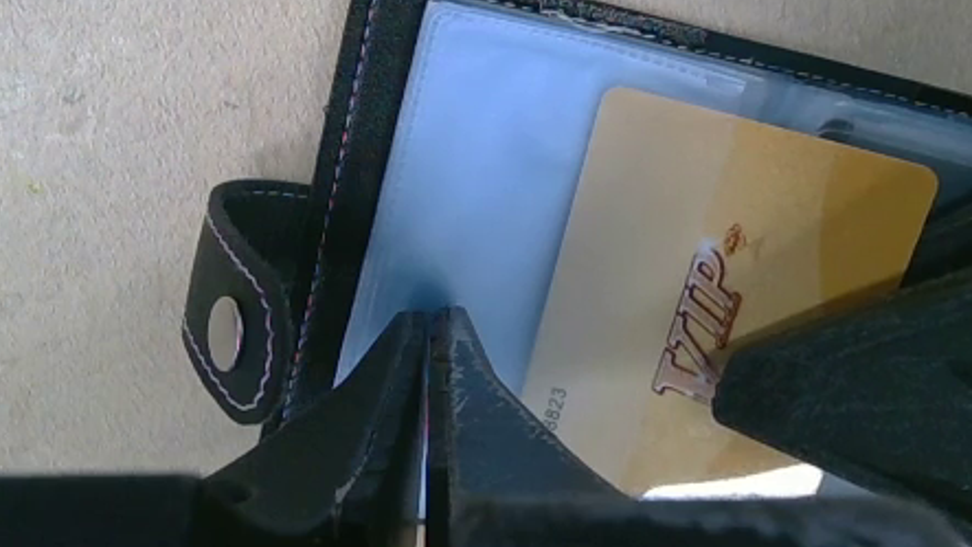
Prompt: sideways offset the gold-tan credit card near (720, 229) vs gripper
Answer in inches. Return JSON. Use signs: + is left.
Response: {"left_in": -2}

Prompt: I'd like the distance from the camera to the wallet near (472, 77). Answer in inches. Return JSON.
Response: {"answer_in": 5}

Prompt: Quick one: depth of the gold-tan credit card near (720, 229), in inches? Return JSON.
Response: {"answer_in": 6}

